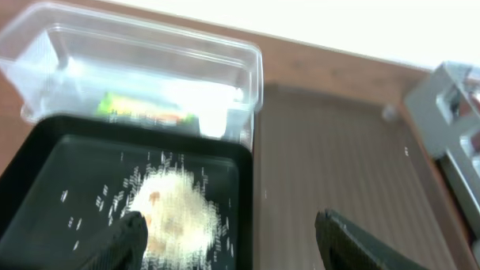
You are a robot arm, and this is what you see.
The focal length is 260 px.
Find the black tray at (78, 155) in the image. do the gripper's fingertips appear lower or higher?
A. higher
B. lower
B.
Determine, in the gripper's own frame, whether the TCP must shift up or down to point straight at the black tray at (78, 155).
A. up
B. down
B.
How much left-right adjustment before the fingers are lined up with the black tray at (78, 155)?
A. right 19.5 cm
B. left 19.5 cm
B.
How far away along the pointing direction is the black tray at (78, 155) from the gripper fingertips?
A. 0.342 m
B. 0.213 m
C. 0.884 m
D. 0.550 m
B.
